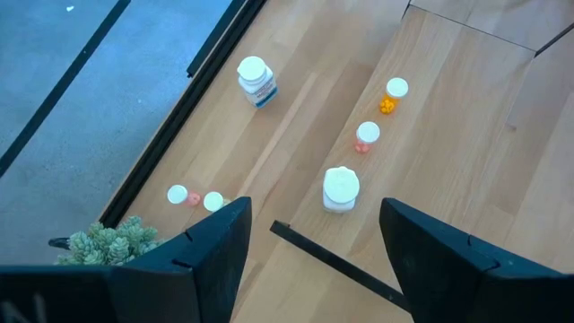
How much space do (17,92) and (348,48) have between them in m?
1.942

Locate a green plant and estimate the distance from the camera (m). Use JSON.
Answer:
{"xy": [103, 244], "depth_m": 0.342}

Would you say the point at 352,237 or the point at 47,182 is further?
the point at 47,182

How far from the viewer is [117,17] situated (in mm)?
1618

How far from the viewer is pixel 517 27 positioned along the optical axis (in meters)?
0.486

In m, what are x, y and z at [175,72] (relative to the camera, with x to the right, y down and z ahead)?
(-0.587, -0.475, 1.484)

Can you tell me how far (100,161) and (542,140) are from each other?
1637mm

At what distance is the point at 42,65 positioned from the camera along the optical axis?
160.8 cm

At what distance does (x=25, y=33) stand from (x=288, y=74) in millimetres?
2023

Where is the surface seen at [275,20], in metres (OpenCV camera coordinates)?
(-0.026, -0.268, 0.536)

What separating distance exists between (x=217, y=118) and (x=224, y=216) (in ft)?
1.429

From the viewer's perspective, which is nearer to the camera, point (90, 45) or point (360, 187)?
point (360, 187)

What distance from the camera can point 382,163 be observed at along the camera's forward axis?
0.409 metres

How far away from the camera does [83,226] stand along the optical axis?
134.2cm

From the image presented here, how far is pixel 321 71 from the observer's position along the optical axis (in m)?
0.502

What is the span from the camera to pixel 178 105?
496mm

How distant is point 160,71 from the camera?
149.8 cm

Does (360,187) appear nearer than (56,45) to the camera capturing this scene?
Yes
